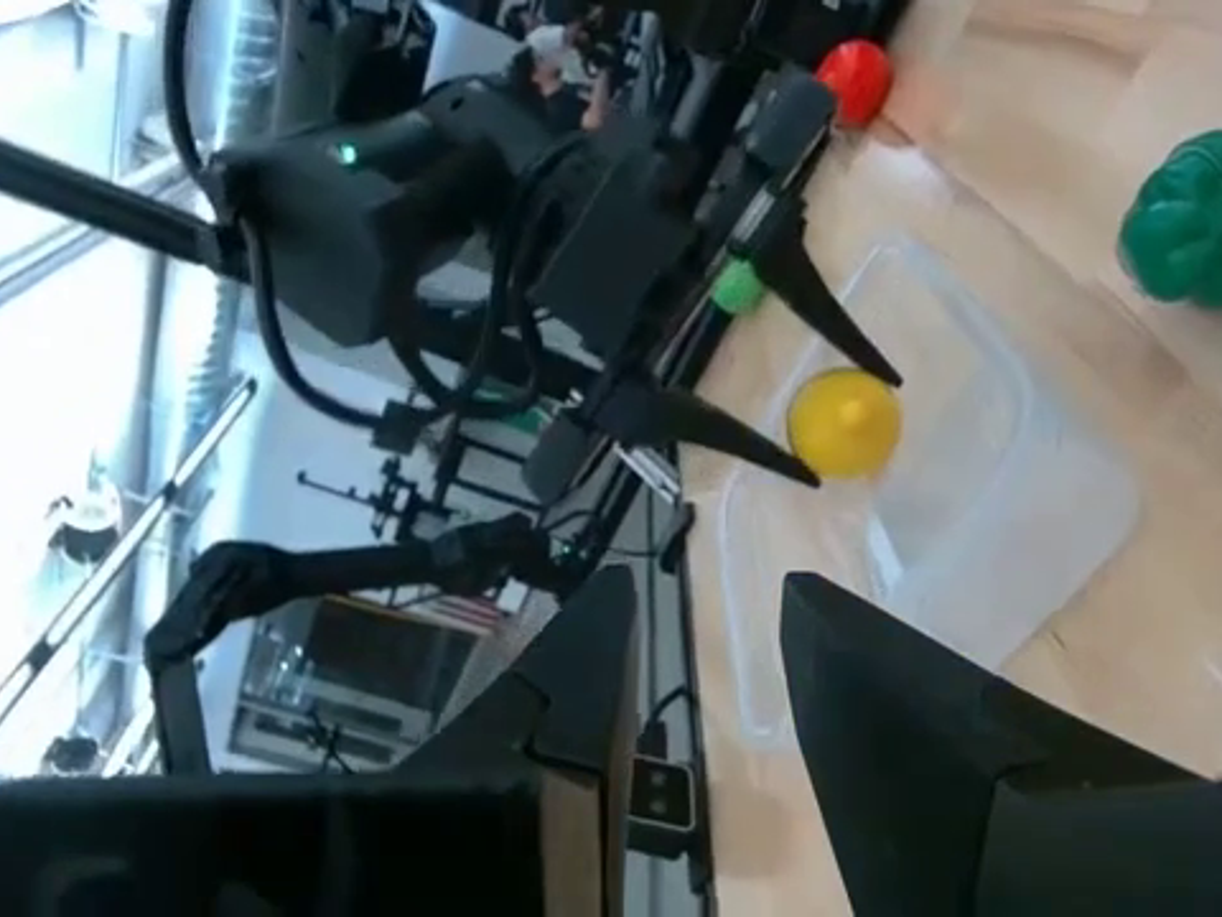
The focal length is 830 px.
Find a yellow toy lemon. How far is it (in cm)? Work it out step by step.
Pixel: (846, 406)
Edges: (787, 424), (899, 424)
Size in pixels = 899 - 787 = 112 px
True size ≈ 4.1 cm
Distance = focal length × true size / size in pixels = 830 × 4.1 / 112 = 30.4 cm
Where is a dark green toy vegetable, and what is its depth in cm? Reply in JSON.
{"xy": [1220, 217], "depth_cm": 22.8}
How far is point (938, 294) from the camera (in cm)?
43.0
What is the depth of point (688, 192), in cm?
26.1
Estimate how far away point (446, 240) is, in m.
0.284
